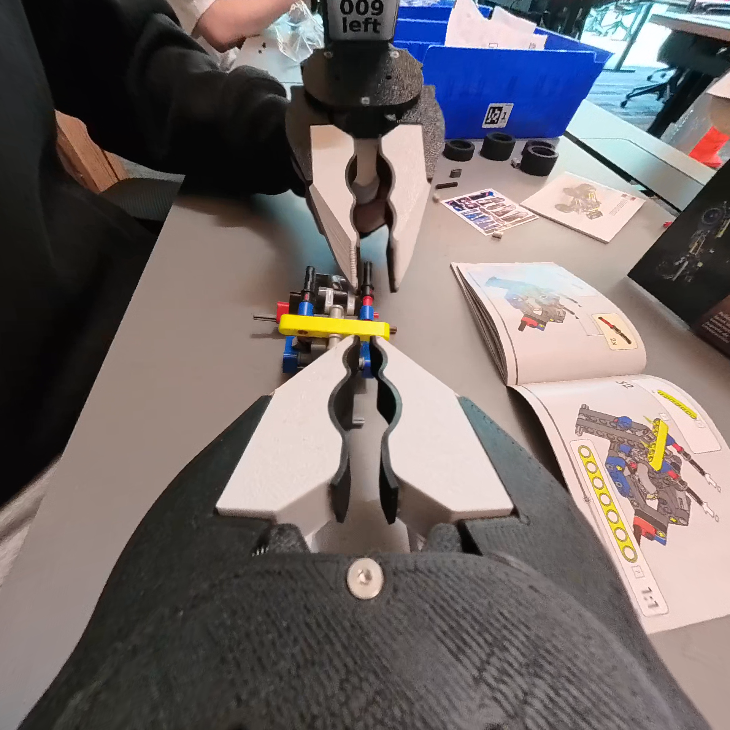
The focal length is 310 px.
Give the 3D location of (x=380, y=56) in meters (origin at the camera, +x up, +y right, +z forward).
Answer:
(0.191, 0.010, 0.190)

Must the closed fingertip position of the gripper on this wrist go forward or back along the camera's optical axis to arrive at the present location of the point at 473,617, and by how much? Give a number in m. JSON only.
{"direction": "back", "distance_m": 0.107}

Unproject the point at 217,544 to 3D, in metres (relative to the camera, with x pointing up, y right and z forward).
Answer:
(-0.034, -0.028, 0.058)

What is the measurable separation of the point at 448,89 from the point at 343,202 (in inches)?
15.93

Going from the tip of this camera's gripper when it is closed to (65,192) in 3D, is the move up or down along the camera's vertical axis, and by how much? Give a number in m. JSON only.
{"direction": "up", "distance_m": 0.115}

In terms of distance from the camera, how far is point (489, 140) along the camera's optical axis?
431 mm

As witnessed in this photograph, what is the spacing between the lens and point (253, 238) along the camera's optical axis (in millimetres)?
296

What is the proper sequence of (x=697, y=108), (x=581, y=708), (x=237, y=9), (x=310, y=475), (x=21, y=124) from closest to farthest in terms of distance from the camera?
(x=581, y=708)
(x=310, y=475)
(x=21, y=124)
(x=237, y=9)
(x=697, y=108)

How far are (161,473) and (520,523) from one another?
0.176 meters

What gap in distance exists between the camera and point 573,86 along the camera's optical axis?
45.1cm

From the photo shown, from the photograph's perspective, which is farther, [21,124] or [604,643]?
[21,124]

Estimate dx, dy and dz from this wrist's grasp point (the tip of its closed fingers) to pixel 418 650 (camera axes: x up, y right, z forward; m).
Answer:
(-0.054, 0.007, -0.110)

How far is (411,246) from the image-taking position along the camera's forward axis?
17.2cm

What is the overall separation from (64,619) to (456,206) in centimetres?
43.7

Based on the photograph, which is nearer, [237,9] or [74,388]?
[74,388]

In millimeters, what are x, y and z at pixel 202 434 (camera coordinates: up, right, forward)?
(-41, -95, 178)

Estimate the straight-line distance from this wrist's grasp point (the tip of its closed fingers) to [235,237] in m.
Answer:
0.220

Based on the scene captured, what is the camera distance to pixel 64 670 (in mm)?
44

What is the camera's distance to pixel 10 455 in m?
0.181

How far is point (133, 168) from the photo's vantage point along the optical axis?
0.799 metres

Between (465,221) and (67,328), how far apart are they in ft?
1.198

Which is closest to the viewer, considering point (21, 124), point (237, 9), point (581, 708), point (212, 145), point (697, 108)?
point (581, 708)

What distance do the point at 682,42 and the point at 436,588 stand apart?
2.710 metres

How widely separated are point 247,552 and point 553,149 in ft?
1.940

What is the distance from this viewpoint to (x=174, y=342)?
0.712 feet

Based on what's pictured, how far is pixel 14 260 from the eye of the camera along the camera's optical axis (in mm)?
177

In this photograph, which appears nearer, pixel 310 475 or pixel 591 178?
pixel 310 475
